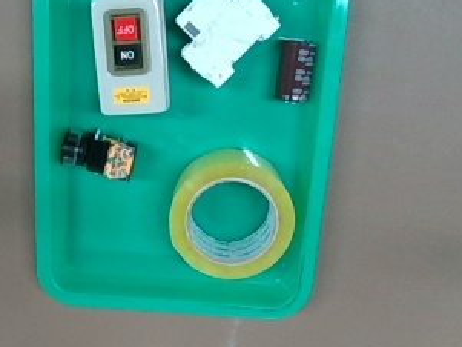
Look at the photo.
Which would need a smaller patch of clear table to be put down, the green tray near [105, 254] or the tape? the tape
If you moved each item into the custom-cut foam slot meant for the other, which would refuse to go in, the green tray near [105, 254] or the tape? the green tray
